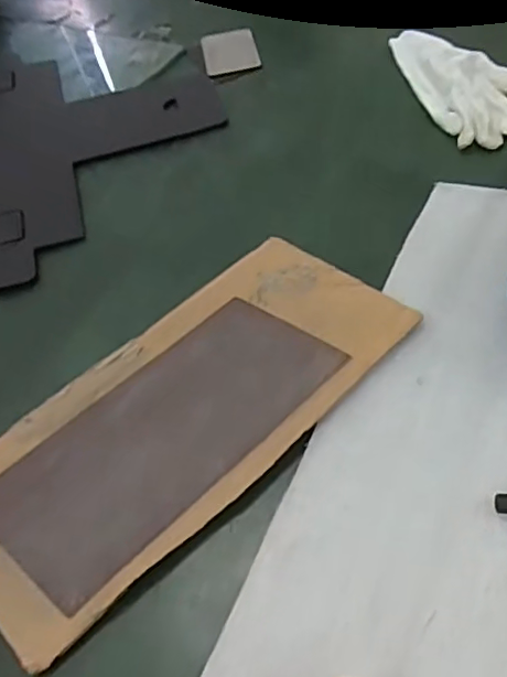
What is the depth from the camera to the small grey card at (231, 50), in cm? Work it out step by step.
Opposite edges: (203, 58), (257, 48)
Physical span across the line of sight ≈ 5.7 cm
Apparent span = √((257 - 203)² + (58 - 48)²) = 55 px
Focal length ≈ 630 px
Depth = focal length × physical span / apparent span = 630 × 5.7 / 55 = 65.3 cm
